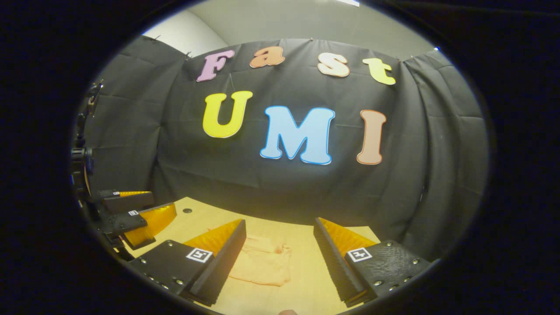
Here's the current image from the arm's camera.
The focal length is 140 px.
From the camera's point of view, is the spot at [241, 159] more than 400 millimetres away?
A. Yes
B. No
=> A.
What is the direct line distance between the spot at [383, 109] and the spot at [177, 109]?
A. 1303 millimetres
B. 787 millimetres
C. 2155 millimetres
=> A.
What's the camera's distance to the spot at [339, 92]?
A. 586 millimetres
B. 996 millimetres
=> A.
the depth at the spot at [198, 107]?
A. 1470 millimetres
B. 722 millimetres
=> B.
